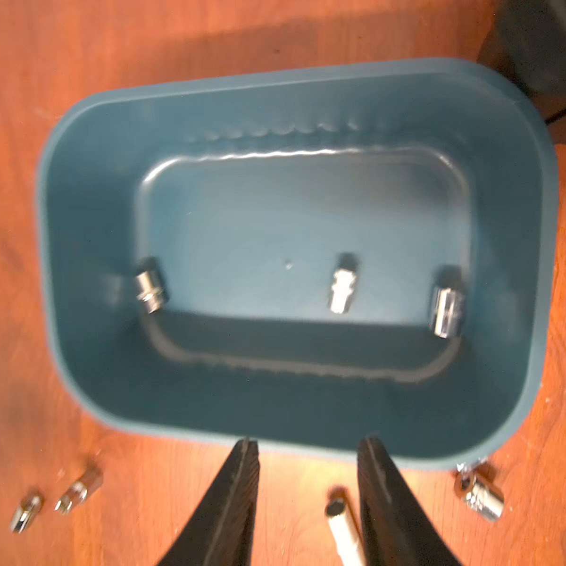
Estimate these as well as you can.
Q: In terms of distance to the camera, which is greater: the teal storage box or the small socket located at (87, 484)?
[A] the teal storage box
[B] the small socket
A: B
Q: Estimate the physical length of the teal storage box from the picture.
[A] 0.141 m
[B] 0.252 m
A: B
Q: How far is the teal storage box located at (247, 183) from the small socket located at (87, 484)?
[A] 0.257 m
[B] 0.563 m
A: A
